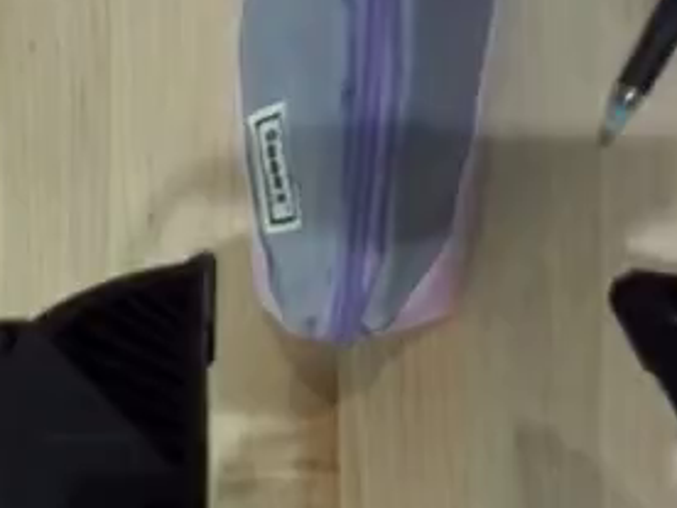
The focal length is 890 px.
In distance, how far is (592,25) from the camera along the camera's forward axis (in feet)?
1.079

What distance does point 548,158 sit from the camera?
331mm

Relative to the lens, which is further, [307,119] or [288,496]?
[288,496]

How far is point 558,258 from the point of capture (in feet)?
1.083

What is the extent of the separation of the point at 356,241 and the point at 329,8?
65 mm

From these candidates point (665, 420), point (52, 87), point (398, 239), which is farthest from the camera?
point (52, 87)

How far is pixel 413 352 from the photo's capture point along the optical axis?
0.335 m

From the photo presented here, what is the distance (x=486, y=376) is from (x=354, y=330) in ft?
0.246

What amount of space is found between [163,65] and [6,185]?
0.269 ft

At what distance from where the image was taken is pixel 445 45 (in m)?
0.269

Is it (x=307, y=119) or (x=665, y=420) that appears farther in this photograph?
(x=665, y=420)

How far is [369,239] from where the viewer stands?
0.254 meters

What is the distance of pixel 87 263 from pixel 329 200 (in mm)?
135

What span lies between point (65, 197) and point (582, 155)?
7.74 inches

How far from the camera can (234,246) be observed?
1.122 feet

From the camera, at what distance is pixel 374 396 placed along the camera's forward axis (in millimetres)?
337

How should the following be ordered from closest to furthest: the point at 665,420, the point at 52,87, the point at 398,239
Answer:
the point at 398,239, the point at 665,420, the point at 52,87

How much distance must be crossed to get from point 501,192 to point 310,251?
9.1cm

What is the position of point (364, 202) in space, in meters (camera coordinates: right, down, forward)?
(0.007, -0.014, 0.249)

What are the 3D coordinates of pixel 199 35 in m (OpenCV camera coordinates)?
(-0.054, -0.085, 0.343)

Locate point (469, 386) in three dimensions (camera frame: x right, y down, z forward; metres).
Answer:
(0.046, 0.048, 0.333)

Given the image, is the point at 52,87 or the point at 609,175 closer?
the point at 609,175

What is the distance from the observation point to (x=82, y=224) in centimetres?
34.9
